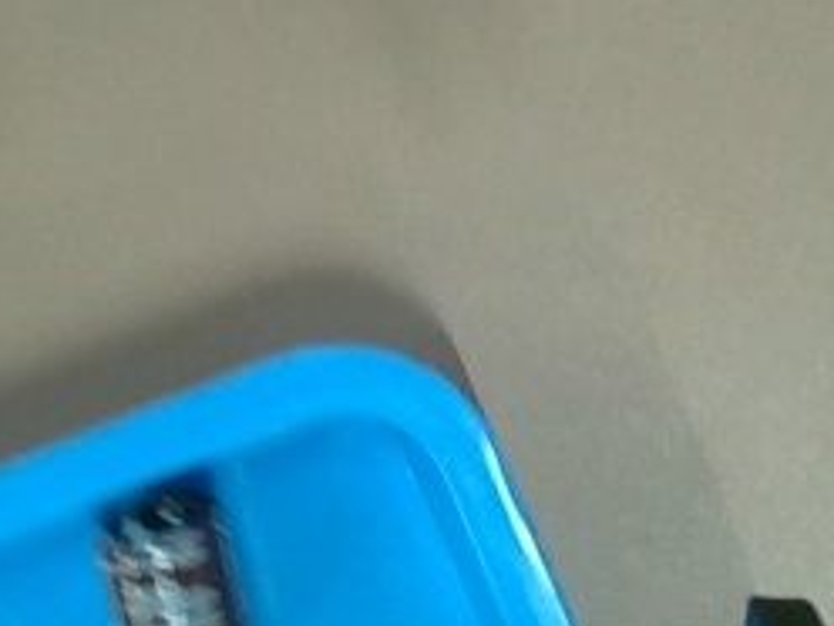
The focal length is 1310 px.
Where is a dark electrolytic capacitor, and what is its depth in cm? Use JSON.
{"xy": [166, 550], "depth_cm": 28.3}
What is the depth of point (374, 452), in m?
0.310
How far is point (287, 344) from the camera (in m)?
0.310
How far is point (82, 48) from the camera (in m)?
0.299
